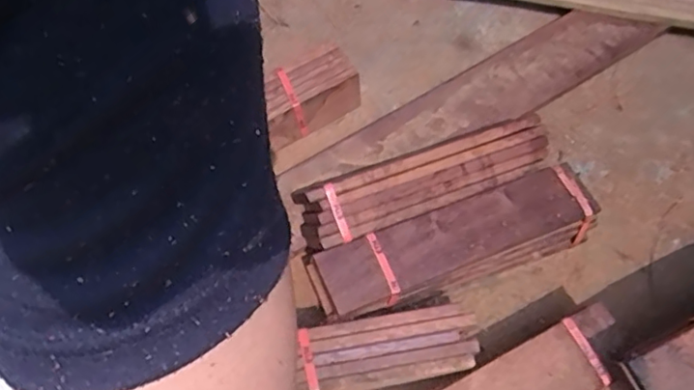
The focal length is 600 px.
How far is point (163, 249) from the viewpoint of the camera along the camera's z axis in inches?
6.20

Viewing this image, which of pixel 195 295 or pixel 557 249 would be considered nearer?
pixel 195 295

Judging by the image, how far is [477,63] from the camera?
2.624ft

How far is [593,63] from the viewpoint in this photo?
81.8cm

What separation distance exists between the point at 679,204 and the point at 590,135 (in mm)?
135

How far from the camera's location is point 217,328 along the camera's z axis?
0.179 m

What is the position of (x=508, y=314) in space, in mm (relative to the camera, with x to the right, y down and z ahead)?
(173, 127, 650)

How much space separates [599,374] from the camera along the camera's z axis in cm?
57.1

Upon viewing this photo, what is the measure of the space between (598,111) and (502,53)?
165 millimetres

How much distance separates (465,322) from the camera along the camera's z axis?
574mm

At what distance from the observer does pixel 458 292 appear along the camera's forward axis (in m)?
0.655

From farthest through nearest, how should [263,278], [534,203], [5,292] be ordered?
1. [534,203]
2. [263,278]
3. [5,292]

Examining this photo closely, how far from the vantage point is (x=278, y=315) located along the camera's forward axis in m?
0.201

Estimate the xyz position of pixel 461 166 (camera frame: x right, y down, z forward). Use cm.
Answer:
(12.2, -3.1, 64.2)

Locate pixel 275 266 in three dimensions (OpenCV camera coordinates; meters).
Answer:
(-0.023, 0.023, 0.195)

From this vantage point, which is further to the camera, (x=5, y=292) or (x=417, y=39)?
(x=417, y=39)

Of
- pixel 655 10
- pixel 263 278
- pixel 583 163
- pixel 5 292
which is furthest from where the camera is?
pixel 655 10

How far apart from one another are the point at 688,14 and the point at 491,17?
307 mm

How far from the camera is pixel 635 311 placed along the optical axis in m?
0.663

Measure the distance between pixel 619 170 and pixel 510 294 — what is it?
0.845 ft

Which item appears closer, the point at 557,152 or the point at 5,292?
the point at 5,292

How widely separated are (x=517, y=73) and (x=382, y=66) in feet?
0.577
